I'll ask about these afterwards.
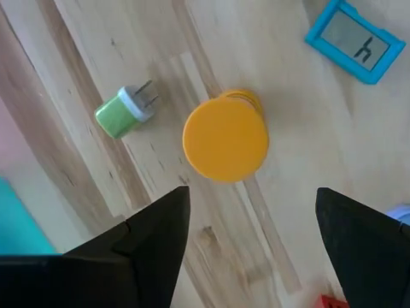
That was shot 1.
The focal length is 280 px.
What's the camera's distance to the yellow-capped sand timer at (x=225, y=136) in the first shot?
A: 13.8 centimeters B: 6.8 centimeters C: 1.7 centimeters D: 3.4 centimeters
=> A: 13.8 centimeters
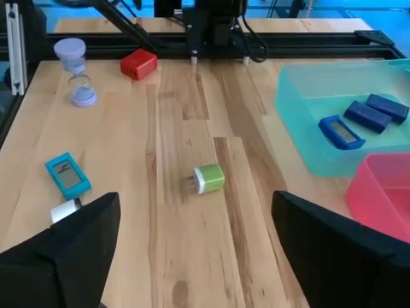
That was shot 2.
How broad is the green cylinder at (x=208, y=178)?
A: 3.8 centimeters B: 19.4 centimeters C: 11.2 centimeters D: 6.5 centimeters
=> A: 3.8 centimeters
